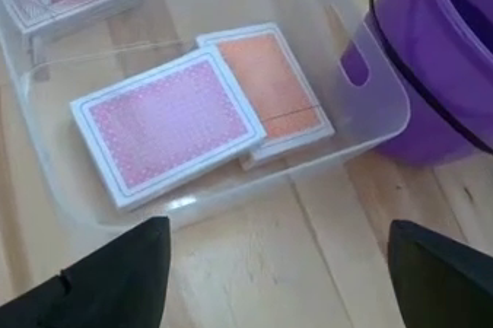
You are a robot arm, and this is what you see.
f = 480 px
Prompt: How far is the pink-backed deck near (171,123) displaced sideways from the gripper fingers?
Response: left 1.8 inches

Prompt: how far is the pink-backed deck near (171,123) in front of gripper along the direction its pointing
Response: 6.2 inches

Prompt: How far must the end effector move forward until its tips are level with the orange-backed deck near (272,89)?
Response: 8.3 inches

